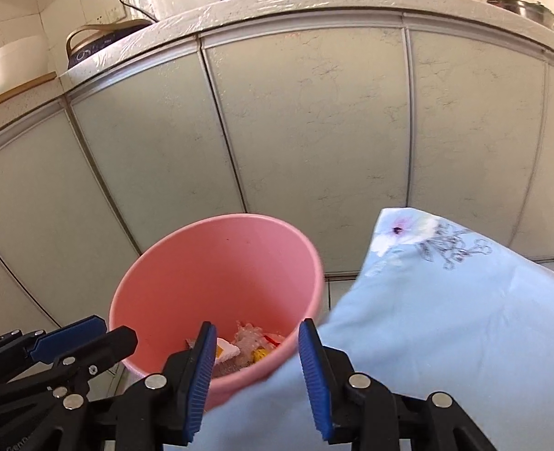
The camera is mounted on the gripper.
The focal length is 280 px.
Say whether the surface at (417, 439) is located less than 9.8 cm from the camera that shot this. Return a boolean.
True
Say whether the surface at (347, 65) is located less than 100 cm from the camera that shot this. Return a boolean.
True
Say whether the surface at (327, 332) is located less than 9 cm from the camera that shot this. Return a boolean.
False
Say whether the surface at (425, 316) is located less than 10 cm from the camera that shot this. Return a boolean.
False
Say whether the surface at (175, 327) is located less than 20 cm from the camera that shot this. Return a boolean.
False
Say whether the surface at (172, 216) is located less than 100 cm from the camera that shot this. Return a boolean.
True
